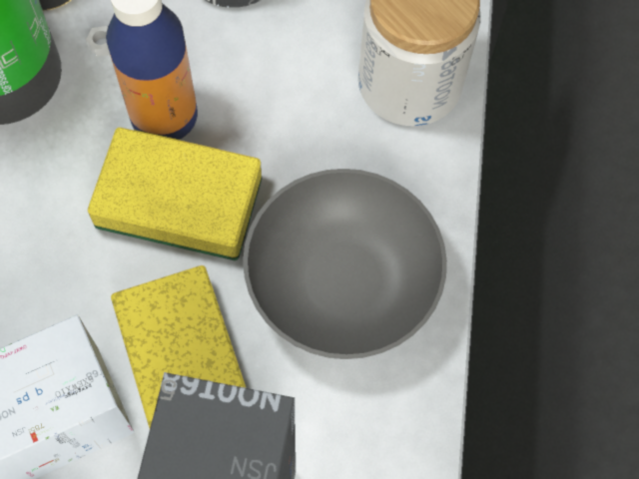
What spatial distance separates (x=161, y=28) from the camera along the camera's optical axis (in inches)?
26.74

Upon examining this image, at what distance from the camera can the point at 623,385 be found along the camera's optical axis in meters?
0.60

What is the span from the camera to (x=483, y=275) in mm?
1273

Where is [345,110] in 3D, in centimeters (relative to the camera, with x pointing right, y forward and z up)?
(2.0, 80.3, 9.6)

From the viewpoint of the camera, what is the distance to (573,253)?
77.9 cm

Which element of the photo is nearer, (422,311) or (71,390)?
(71,390)

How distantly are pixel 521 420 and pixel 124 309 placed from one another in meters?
0.37

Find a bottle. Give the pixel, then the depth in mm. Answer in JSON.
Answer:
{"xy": [152, 67], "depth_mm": 693}

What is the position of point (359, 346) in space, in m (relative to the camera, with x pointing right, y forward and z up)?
(0.027, 0.717, -0.071)

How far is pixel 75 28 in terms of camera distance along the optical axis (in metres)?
0.83

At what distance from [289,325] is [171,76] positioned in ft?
0.60

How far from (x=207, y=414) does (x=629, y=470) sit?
0.750 feet

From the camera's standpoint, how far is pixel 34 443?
2.073 feet

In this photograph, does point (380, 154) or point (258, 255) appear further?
point (380, 154)

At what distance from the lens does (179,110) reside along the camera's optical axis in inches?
29.77

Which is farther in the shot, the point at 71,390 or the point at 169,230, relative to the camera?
the point at 169,230

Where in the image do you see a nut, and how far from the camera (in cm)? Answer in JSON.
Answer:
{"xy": [96, 36], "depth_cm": 81.8}

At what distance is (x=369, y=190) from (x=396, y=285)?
0.07 meters

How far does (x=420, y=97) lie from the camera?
75.4cm
